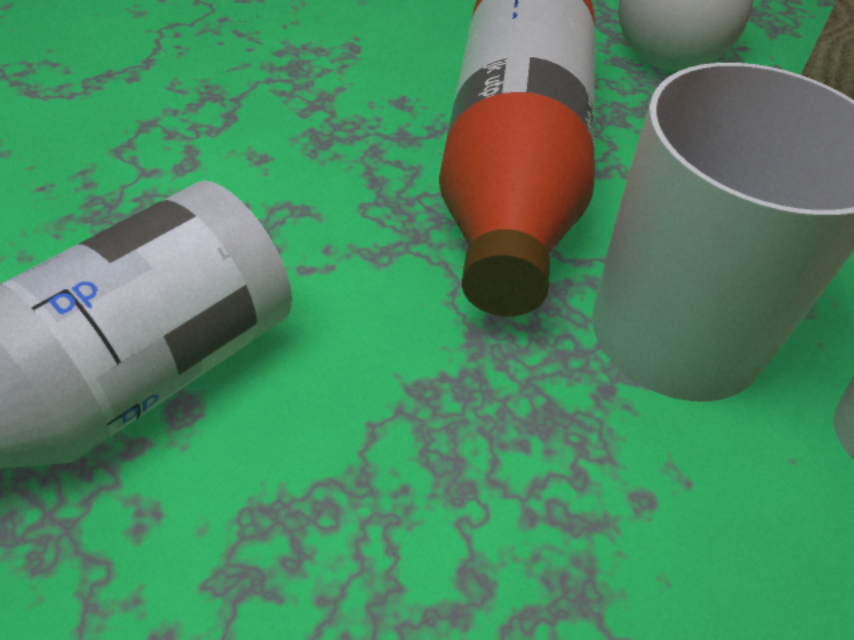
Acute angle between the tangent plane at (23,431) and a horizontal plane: 74°
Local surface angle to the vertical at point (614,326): 4°
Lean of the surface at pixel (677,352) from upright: 4°
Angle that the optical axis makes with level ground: 49°
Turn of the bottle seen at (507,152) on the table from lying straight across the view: 82°
